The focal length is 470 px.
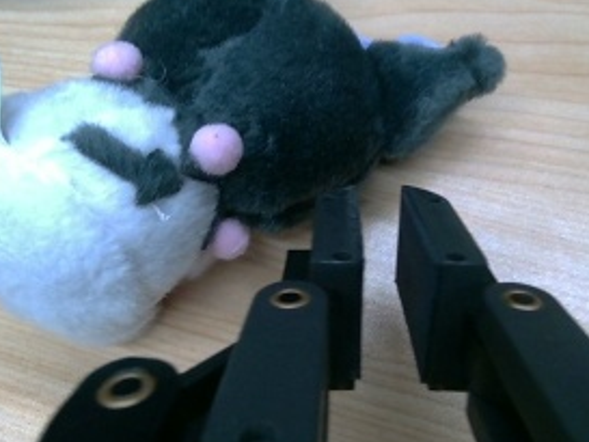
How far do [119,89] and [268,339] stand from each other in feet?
0.215

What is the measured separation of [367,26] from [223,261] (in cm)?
10.1

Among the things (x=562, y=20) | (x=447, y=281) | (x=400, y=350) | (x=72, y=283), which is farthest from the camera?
(x=562, y=20)

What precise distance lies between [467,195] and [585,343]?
0.081 metres

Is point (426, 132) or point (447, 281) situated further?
point (426, 132)

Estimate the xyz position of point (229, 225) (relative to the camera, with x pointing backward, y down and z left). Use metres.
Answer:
(-0.113, 0.001, 0.015)

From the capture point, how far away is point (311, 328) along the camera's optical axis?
63 millimetres

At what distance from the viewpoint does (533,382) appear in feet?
0.167

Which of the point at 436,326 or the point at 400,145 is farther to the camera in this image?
the point at 400,145

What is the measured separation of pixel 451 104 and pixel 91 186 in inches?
3.45

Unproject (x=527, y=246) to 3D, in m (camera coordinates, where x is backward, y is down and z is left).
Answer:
(-0.123, 0.007, -0.064)

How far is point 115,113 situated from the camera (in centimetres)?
9.6

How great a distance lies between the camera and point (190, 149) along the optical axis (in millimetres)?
96

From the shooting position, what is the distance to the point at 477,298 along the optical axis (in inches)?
2.80

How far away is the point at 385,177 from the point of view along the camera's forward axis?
5.44 inches

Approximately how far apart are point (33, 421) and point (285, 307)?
0.086 meters

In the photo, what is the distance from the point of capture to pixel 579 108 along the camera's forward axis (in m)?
0.142

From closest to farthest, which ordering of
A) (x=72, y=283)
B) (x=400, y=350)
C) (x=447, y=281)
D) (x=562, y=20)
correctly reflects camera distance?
(x=447, y=281)
(x=72, y=283)
(x=400, y=350)
(x=562, y=20)

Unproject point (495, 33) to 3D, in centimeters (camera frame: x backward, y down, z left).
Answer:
(-16.0, -6.7, -7.2)

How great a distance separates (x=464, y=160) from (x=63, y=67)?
143mm

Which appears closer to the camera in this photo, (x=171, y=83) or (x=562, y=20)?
(x=171, y=83)

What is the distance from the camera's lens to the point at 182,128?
98mm

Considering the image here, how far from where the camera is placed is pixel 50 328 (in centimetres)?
10.5
